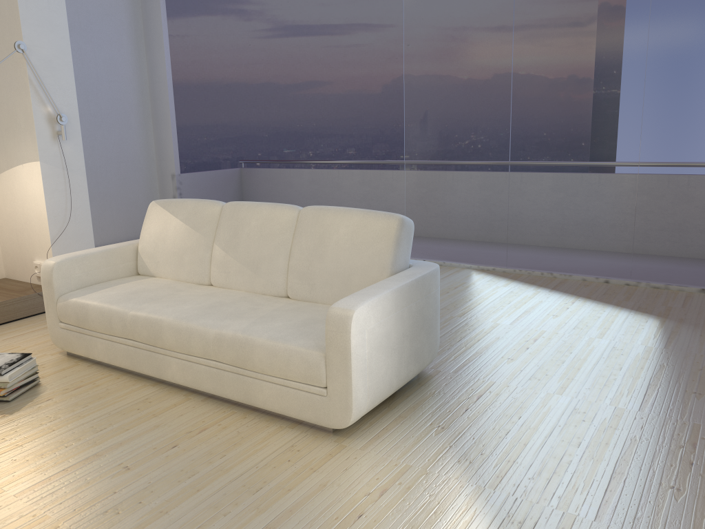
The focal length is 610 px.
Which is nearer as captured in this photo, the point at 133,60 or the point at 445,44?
the point at 445,44

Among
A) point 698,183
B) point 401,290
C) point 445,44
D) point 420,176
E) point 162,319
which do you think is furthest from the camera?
point 420,176

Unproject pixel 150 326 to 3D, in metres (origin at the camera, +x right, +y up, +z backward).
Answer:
(-1.01, -0.31, -3.05)

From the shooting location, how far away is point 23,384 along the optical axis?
3.07 meters

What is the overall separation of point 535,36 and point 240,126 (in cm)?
669

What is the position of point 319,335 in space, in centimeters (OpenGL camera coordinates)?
(-15, -31, -266)

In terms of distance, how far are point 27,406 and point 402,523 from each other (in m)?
1.97

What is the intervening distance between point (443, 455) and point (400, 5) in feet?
31.5

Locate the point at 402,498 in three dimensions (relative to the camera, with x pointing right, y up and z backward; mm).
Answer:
(173, -809, -2114)

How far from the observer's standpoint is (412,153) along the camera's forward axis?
559 cm

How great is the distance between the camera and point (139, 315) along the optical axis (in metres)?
3.12

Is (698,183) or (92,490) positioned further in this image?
(698,183)

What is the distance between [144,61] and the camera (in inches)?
283

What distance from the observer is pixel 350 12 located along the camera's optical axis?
34.1ft

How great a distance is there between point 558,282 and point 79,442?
372 cm

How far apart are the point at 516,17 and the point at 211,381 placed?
3.76 metres

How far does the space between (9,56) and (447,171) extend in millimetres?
3497

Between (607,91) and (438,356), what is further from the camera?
(607,91)

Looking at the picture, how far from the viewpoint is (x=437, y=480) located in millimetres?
2215

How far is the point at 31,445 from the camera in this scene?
254 cm

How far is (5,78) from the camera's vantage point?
4340mm

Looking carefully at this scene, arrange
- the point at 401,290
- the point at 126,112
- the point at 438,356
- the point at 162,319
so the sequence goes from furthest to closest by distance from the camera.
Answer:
the point at 126,112 → the point at 438,356 → the point at 162,319 → the point at 401,290

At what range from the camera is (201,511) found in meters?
2.07
